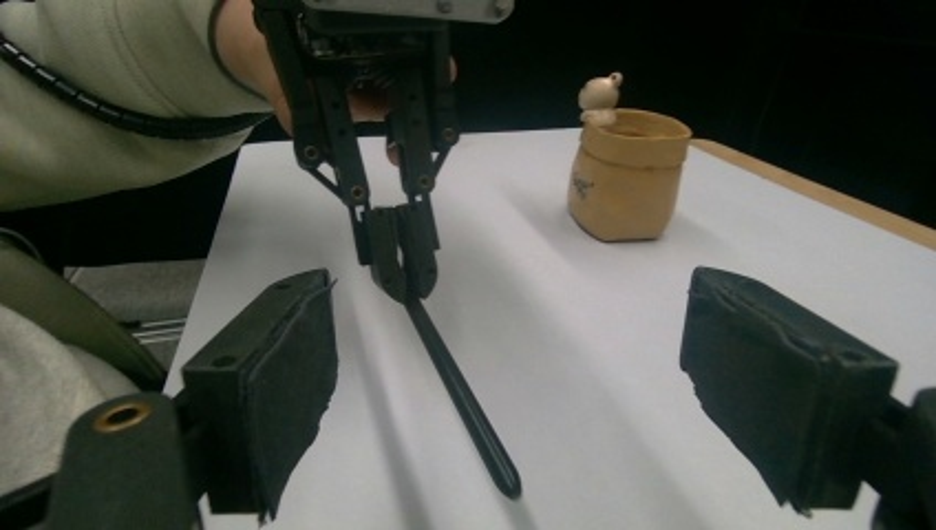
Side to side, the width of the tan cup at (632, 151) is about 70 mm.
